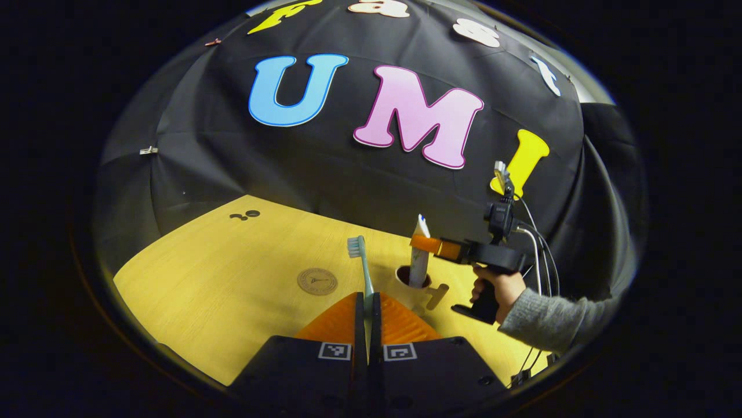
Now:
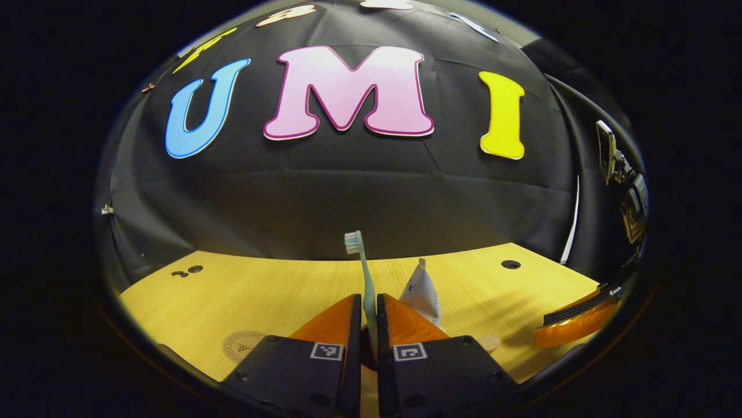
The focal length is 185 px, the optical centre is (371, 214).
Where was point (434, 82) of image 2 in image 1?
[480, 129]
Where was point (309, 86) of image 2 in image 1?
[395, 109]
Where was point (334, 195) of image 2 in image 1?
[384, 188]
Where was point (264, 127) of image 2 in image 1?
[354, 130]
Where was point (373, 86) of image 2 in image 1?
[437, 124]
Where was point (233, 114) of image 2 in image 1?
[327, 106]
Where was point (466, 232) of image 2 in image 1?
[455, 234]
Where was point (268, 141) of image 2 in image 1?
[354, 141]
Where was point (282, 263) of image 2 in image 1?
[328, 221]
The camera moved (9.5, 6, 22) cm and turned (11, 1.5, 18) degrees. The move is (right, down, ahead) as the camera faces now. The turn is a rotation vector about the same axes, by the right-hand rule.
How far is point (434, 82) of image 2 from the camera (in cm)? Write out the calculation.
Same point in image 1: (480, 129)
Lens distortion: too large to triangulate
Depth ≈ 32.4 cm
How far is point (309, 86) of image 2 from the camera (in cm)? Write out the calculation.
Same point in image 1: (395, 109)
Lens distortion: too large to triangulate
Depth ≈ 29.8 cm
